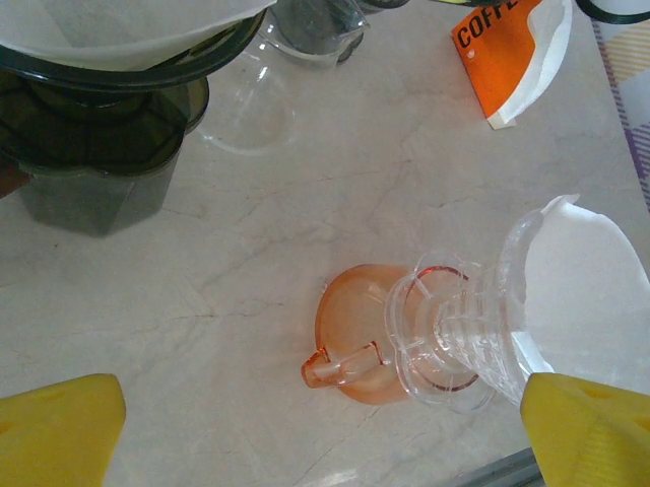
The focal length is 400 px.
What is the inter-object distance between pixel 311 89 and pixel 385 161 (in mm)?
93

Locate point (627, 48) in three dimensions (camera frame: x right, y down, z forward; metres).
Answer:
(0.542, -0.346, 0.695)

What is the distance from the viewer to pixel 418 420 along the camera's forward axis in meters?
0.318

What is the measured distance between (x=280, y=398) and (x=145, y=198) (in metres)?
0.160

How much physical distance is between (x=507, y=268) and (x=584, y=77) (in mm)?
633

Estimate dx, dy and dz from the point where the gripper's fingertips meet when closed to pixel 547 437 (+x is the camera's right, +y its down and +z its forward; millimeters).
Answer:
(48, 6, -8)

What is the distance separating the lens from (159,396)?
236 mm

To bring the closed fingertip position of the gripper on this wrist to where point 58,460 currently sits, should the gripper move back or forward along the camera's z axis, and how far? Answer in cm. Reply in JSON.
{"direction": "back", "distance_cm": 2.1}

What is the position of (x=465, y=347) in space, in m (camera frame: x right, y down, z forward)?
(0.071, 0.049, 0.191)

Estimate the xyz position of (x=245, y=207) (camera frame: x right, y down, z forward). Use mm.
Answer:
(-54, -27, 292)

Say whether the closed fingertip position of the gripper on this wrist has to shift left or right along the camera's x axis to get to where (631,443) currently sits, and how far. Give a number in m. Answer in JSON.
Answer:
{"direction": "right", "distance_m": 0.049}

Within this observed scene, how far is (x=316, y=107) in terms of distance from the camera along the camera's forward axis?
0.346m

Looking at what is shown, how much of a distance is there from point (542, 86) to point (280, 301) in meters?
0.371

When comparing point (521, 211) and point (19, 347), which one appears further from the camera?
point (521, 211)

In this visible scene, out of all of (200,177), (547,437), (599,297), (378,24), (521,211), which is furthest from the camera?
(521,211)

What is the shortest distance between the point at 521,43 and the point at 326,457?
0.429m

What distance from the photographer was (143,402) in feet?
0.757

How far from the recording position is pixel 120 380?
22.8 centimetres

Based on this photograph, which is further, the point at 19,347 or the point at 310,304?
the point at 310,304

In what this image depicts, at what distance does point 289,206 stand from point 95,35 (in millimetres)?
178

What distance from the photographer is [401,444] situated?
1.002 ft

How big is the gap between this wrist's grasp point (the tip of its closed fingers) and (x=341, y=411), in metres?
0.214

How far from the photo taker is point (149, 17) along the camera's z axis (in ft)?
0.477

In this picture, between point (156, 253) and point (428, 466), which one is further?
point (428, 466)

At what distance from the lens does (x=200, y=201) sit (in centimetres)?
27.6

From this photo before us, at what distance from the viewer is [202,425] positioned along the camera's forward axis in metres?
0.243

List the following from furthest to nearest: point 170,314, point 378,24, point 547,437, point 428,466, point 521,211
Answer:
point 521,211 → point 378,24 → point 428,466 → point 170,314 → point 547,437
